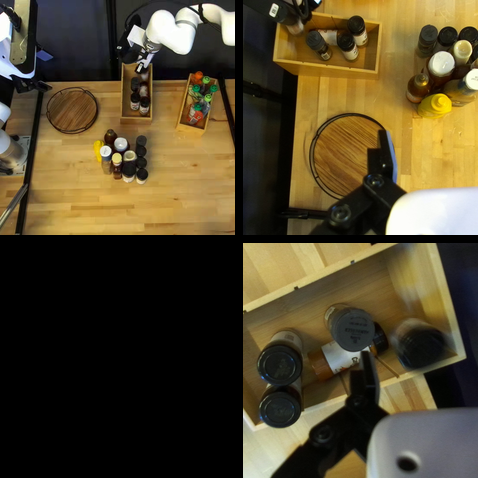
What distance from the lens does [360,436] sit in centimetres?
11.7

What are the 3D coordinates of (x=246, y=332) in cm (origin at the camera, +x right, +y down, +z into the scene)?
(-15.9, -3.9, 30.5)

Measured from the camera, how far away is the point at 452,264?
0.447m

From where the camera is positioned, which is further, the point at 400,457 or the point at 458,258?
the point at 458,258

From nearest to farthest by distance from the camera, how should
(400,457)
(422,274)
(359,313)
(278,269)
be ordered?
1. (400,457)
2. (359,313)
3. (422,274)
4. (278,269)

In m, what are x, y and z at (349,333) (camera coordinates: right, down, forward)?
(-0.011, -0.027, 0.226)

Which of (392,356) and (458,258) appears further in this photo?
(458,258)

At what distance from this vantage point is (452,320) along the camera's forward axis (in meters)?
0.248

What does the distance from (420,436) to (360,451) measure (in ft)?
0.146

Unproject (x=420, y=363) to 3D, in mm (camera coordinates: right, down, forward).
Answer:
(65, 3, 257)

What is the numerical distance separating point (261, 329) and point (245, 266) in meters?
0.085

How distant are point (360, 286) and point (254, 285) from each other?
0.146 meters

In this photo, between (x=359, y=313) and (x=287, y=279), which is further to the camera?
(x=287, y=279)

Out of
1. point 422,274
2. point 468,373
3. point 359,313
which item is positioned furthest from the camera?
point 468,373

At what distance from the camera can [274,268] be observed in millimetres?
299

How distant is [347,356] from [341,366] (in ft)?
0.055

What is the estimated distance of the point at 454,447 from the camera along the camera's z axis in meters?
0.077

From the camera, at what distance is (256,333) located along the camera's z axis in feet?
1.013

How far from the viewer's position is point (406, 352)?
25.4cm

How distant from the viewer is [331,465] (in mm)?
105

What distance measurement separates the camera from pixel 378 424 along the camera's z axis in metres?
0.092

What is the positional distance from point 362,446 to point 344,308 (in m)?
0.159

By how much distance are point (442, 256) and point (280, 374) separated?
0.401 metres
